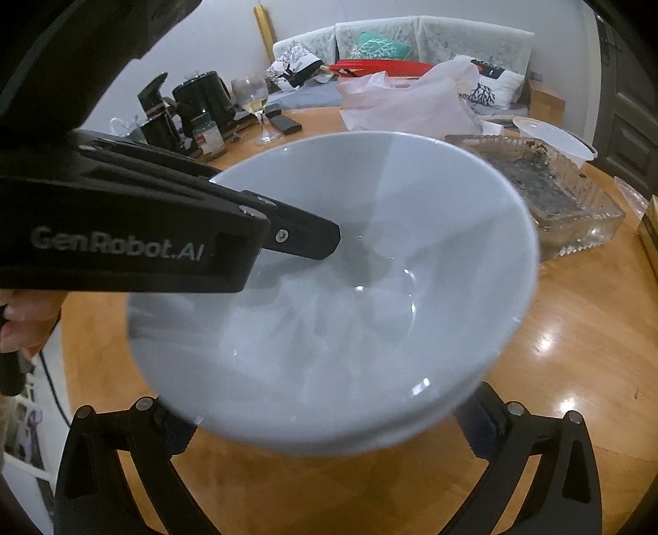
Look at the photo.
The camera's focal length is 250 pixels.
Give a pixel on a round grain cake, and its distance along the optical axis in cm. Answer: Round grain cake not found.
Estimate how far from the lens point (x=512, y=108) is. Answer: 69.5 cm.
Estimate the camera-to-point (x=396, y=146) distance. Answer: 9.4 cm.
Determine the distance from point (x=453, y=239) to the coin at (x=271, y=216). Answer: Not in frame.
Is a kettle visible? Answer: Yes.
